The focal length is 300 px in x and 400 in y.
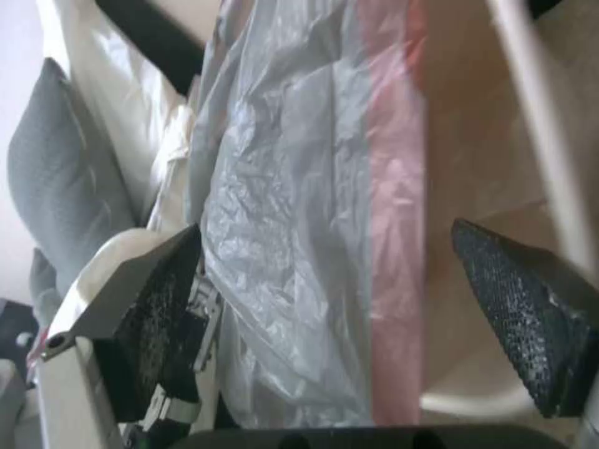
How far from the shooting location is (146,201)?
0.528m

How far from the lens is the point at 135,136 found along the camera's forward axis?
514mm

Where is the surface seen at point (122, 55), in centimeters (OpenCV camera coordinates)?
(-31.0, -22.1, 52.3)

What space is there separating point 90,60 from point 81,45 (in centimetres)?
1.9

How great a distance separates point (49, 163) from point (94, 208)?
3.05 inches

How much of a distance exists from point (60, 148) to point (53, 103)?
5.0 cm

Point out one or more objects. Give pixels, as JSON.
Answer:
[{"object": "bag", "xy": [299, 187]}]

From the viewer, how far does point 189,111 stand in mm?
562

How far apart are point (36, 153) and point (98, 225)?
0.375 ft

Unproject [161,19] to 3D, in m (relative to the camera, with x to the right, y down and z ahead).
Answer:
(-0.292, -0.324, 0.630)

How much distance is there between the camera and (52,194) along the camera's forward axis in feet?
1.482

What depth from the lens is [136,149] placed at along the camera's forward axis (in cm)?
51.5

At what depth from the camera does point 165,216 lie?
1.501 feet

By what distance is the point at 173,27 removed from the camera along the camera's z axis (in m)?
0.636

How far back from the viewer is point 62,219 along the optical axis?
0.455 meters
